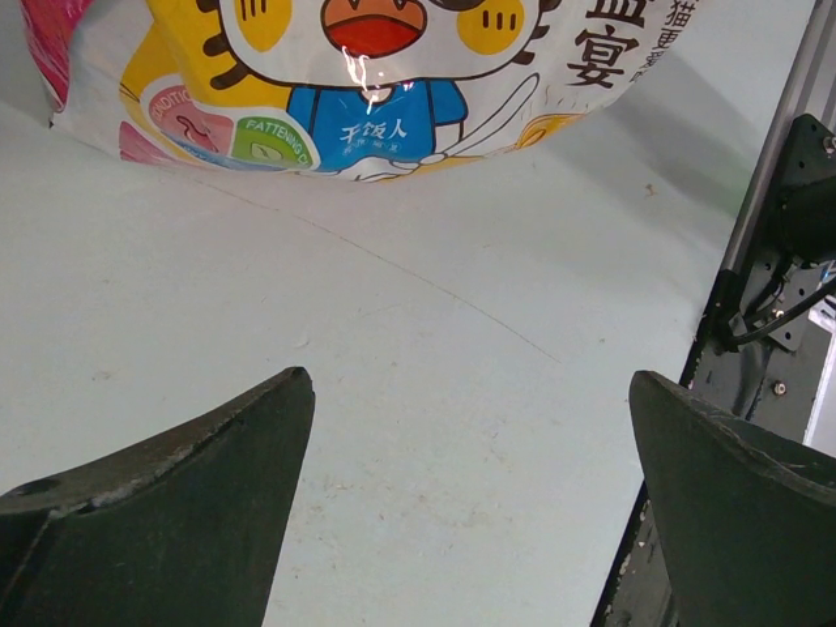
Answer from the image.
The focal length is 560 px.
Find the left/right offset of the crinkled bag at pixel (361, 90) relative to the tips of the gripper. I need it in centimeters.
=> left: 3.7 cm
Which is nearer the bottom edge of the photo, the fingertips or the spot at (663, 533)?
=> the spot at (663, 533)
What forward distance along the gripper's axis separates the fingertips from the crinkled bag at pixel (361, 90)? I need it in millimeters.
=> 103 mm
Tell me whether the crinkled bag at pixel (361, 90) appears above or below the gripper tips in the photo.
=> above
